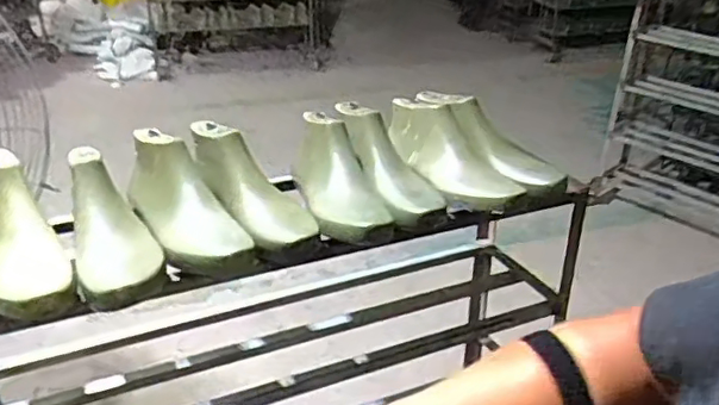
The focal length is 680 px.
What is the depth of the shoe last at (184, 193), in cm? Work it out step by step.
Edges: (134, 129), (234, 272)
Actual span ≈ 21.5 cm
Apparent span = √((234 - 134)² + (272 - 129)²) = 174 px
Distance = focal length × actual span / apparent span = 680 × 21.5 / 174 = 84.0 cm
